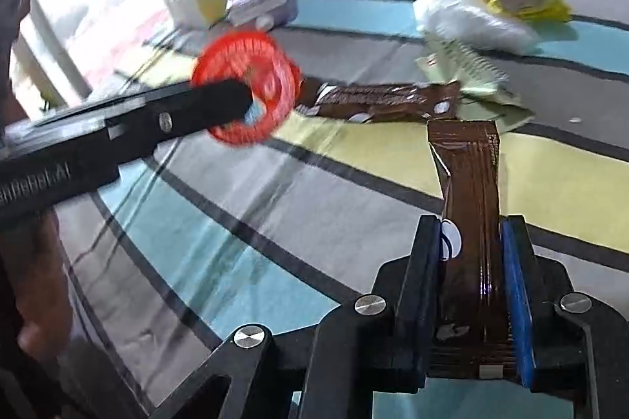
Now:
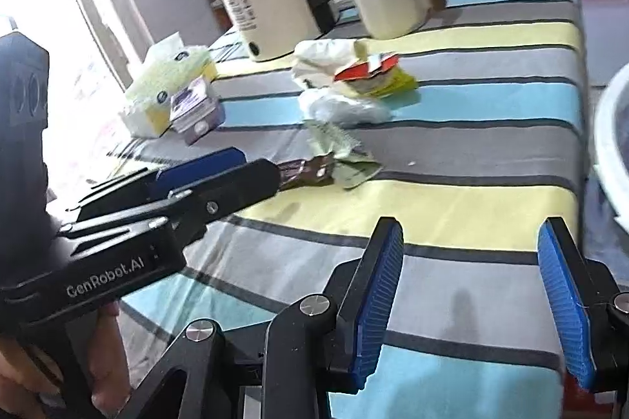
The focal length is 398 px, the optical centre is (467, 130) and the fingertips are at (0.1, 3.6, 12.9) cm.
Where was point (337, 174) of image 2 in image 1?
[464, 114]
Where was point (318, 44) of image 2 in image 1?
out of view
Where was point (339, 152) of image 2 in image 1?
[469, 84]
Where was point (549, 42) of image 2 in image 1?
out of view
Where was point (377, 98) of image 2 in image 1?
[524, 23]
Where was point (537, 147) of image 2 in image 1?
out of view
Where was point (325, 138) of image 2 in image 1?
[449, 62]
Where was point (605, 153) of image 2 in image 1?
out of view
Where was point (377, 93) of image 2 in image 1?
[525, 15]
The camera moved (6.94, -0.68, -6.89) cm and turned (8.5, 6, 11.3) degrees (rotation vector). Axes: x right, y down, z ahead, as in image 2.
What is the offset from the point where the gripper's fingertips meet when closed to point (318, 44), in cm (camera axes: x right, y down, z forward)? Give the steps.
In image 1: out of view, so can't triangulate
Depth ≈ 32.7 cm
Right of the camera ≈ -13.1 cm
Down from the camera ≈ -7.6 cm
From the fingertips = (right, down, depth) - fingertips = (-13.1, -7.6, 32.7) - (0.1, 3.6, 12.9) = (-13.2, -11.2, 19.8) cm
Between the fingers? no
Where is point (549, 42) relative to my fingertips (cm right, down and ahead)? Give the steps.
In image 1: out of view, so can't triangulate
Depth ≈ 34.5 cm
Right of the camera ≈ 7.4 cm
Down from the camera ≈ -7.8 cm
From the fingertips = (right, down, depth) - fingertips = (7.4, -7.8, 34.5) - (0.1, 3.6, 12.9) = (7.3, -11.4, 21.6) cm
Between the fingers? no
